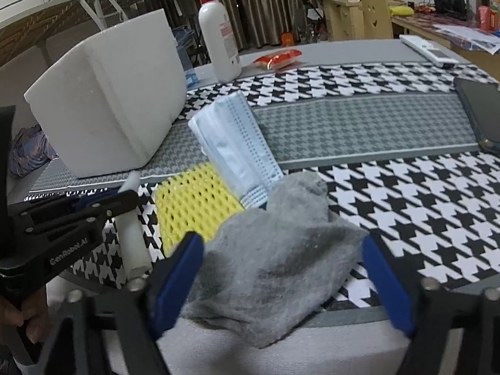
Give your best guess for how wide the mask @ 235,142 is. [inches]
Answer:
1.6
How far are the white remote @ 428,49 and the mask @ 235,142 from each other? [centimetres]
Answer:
40.0
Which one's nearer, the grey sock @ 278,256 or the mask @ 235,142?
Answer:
grey sock
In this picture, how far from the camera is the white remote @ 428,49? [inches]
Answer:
13.5
